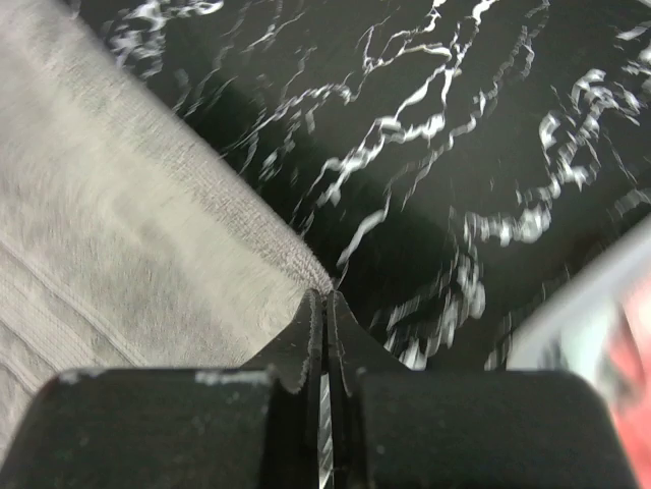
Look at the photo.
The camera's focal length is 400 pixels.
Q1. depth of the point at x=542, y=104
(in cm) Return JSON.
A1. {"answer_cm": 31.0}

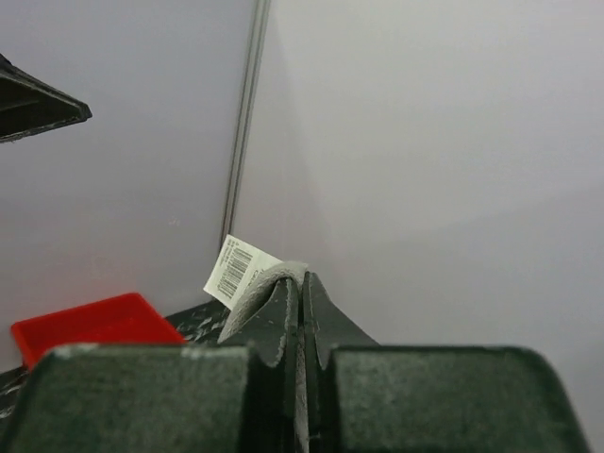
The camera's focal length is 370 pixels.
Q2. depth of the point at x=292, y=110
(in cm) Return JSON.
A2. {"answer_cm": 95.8}

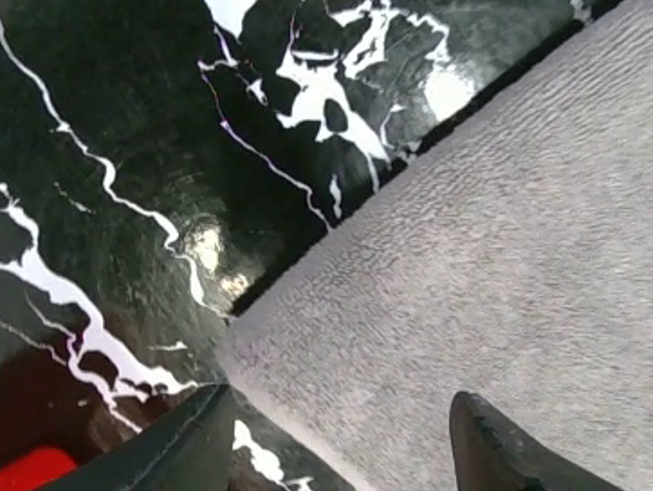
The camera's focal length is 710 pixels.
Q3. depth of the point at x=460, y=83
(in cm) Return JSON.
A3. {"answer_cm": 19.9}

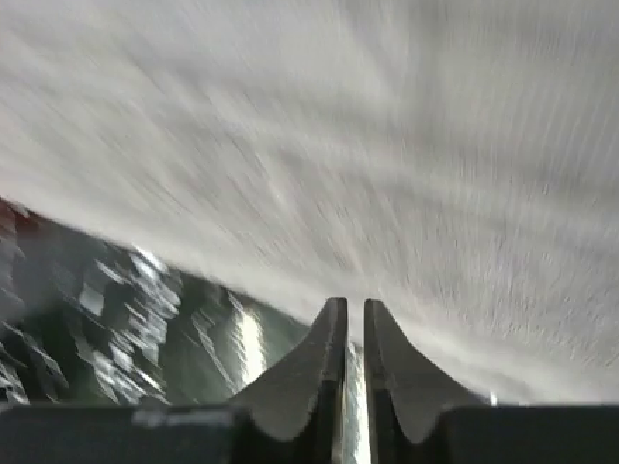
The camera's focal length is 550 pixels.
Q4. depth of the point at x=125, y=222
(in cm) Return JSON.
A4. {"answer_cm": 28.6}

